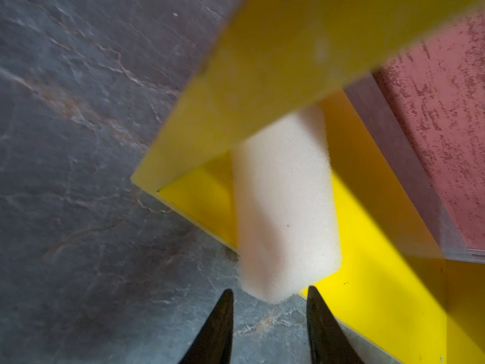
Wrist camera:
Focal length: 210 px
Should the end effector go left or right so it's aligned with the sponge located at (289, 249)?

right

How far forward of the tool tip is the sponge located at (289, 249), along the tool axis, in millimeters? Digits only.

24

